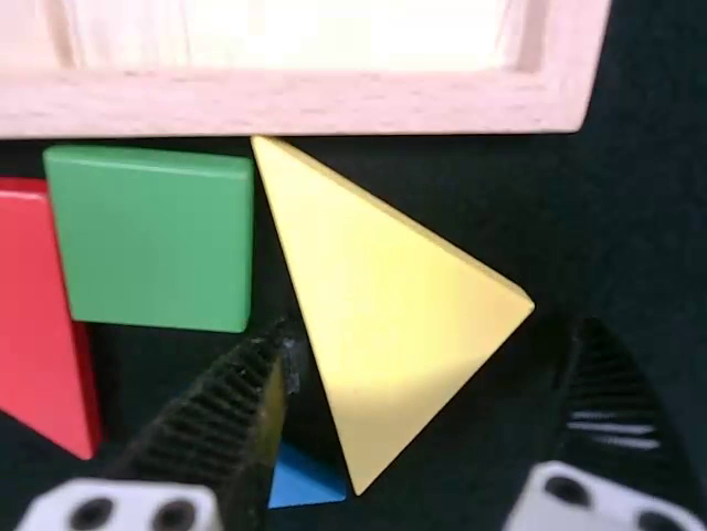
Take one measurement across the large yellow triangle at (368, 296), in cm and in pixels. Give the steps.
Real size: about 4.1 cm
Edges: (303, 316), (482, 263)
Size in the image = sqrt((482 - 303)^2 + (316 - 263)^2) = 187 px
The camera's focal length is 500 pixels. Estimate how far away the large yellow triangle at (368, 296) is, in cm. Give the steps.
Distance from the camera = focal length * real size / size in the image = 500 * 4.1 / 187 = 11.0 cm
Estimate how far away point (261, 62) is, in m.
0.09
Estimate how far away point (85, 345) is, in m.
0.11
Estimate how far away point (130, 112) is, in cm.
8.6
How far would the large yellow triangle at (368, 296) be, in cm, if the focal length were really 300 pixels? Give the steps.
Distance from the camera = focal length * real size / size in the image = 300 * 4.1 / 187 = 6.6 cm
